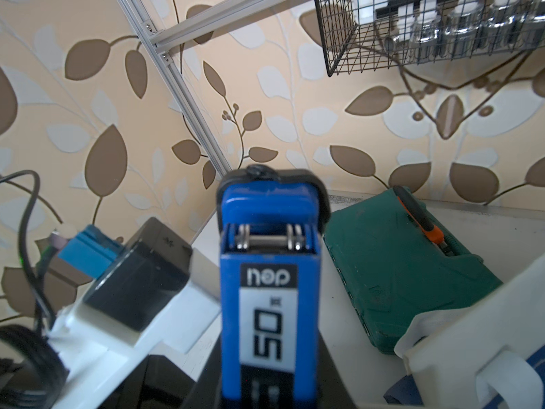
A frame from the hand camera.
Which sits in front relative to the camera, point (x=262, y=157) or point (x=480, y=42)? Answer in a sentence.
Between point (x=262, y=157) and point (x=480, y=42), the lens is nearest to point (x=480, y=42).
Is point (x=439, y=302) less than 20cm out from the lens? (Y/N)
N.
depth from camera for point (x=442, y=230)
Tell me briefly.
The photo places point (x=442, y=230) at a depth of 41.0cm.
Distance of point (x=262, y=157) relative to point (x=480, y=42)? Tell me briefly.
The distance separating point (x=480, y=42) and point (x=262, y=157) is roughly 52.0cm.
